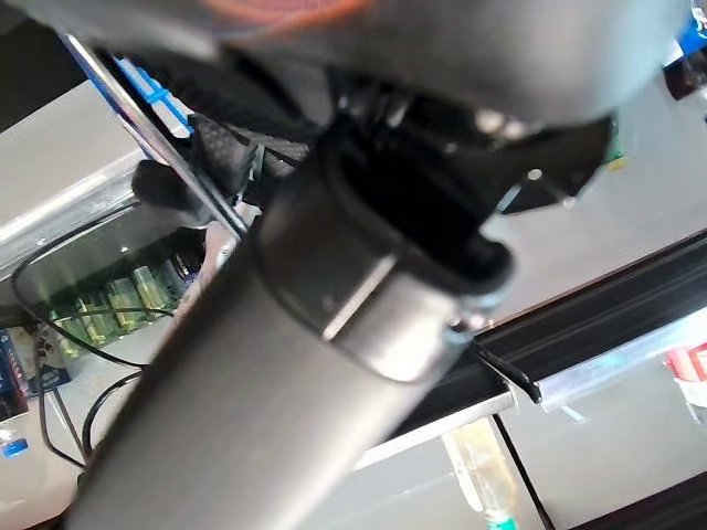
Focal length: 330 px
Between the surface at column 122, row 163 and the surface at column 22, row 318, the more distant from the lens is the surface at column 22, row 318.
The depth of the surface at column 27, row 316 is 23 inches.
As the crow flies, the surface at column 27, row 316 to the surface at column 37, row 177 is 11 inches.
